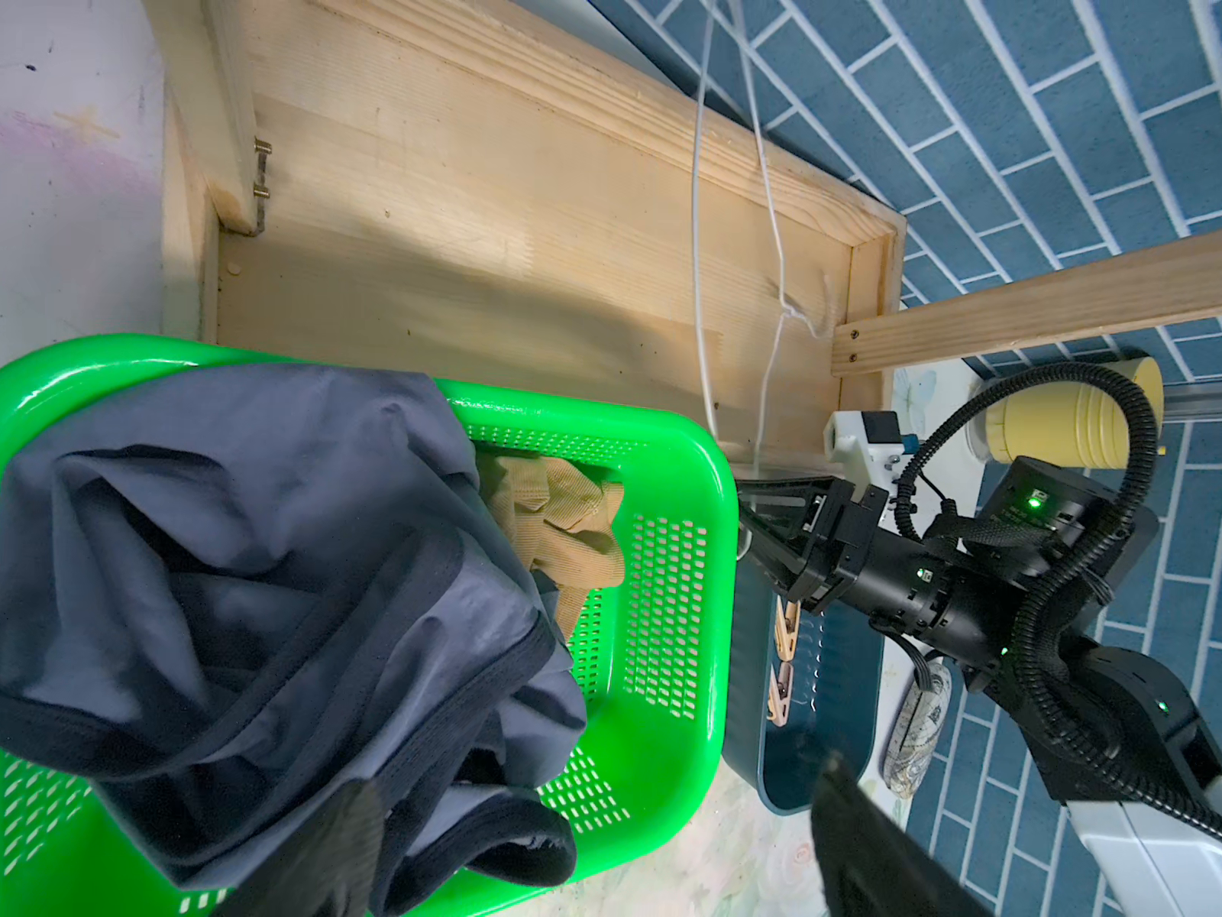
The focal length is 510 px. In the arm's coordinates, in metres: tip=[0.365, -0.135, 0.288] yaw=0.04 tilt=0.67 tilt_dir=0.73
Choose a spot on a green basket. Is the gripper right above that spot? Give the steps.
Green basket: pixel (21, 845)
Going straight down, the gripper lands at: (427, 610)
Gap right in the image ≈ -0.142 m
Gap up in the image ≈ -0.086 m
Image right, in the arm's axes = (cos(yaw), sin(yaw)) = (cos(0.04), sin(0.04)) = (0.999, 0.040)
Image up, in the arm's axes = (-sin(yaw), cos(yaw)) = (-0.040, 0.999)
Move = gap right × image right + gap up × image up = -0.142 × (0.999, 0.040) + (-0.086) × (-0.040, 0.999) = (-0.138, -0.092) m
Target = tip + move = (0.365, -0.135) + (-0.138, -0.092) = (0.227, -0.227) m
Length of the move = √((-0.138)² + (-0.092)²) = 0.166 m
Lined up (within 0.02 m)? 0.166 ≥ 0.02, so no
